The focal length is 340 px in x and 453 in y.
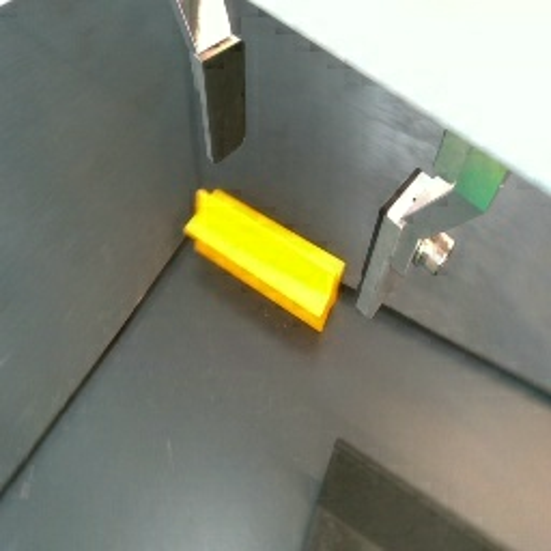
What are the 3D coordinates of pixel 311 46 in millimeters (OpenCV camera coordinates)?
(42, -173, 333)

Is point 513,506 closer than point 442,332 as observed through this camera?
Yes

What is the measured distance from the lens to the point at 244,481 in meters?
0.26

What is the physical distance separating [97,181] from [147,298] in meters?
0.09

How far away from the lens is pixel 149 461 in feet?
0.86

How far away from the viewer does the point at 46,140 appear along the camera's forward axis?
0.28 m

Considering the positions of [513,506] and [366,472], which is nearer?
[366,472]

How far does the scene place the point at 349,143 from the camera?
0.32m

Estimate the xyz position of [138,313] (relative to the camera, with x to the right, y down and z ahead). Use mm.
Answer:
(-126, 26, 325)

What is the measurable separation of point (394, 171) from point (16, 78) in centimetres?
32.5

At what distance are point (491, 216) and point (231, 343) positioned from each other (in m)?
0.24

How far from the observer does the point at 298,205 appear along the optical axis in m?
0.34

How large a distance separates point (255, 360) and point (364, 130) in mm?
192

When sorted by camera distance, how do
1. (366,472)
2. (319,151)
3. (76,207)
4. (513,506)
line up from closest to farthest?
(366,472) → (513,506) → (76,207) → (319,151)

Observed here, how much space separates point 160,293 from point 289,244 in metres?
0.14

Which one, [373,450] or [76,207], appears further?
[76,207]

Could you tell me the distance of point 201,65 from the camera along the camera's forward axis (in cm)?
15.1

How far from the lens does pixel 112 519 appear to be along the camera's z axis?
24.2 cm

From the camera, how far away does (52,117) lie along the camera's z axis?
0.28 m

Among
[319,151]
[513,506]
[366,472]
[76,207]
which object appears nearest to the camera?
[366,472]

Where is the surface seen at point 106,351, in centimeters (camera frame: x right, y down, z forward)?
(-14.8, 5.1, 30.5)

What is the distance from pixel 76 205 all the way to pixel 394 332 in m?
0.30

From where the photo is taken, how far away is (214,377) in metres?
0.29
